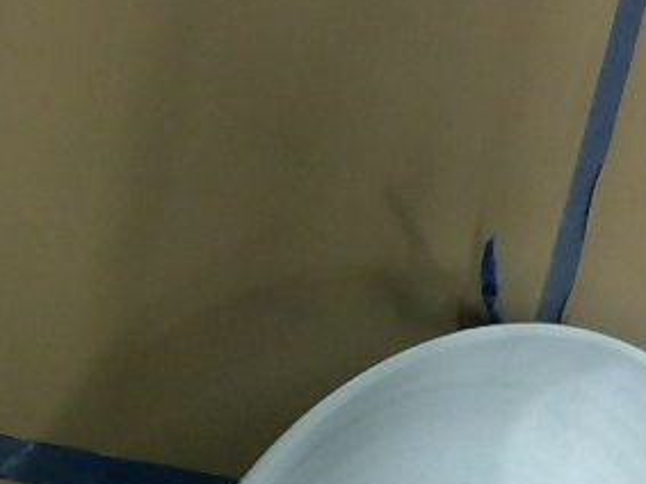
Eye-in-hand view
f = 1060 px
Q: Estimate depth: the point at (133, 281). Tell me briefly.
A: From the lens, the point at (133, 281) is about 0.250 metres away.
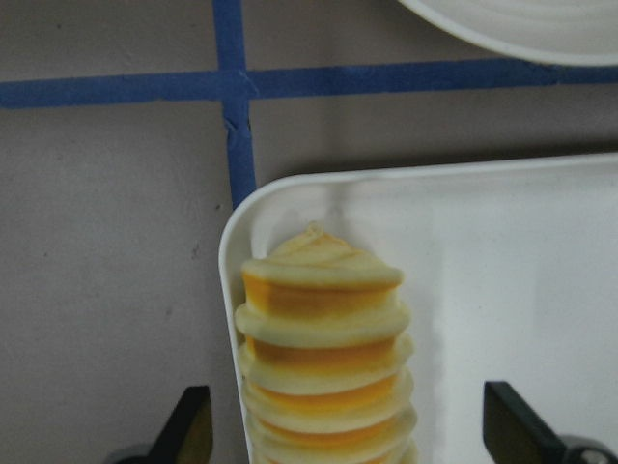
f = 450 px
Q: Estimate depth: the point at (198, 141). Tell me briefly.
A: From the lens, the point at (198, 141) is about 0.171 metres away.
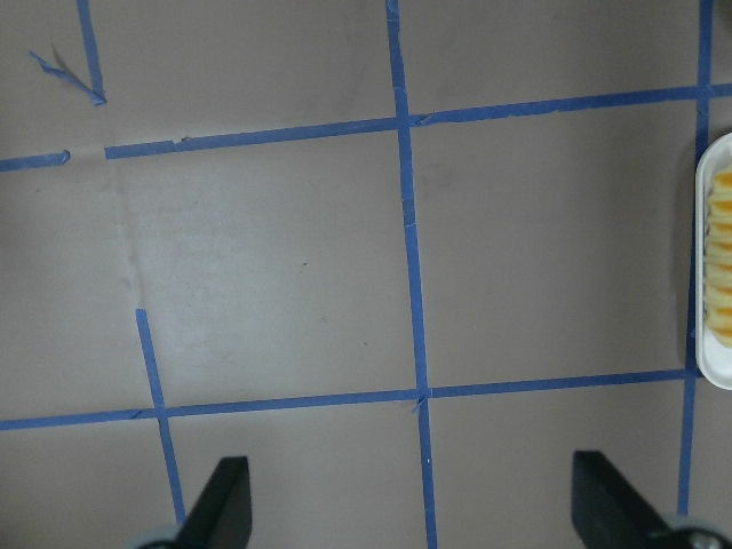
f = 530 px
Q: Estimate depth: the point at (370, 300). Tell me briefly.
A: From the lens, the point at (370, 300) is about 0.466 metres away.
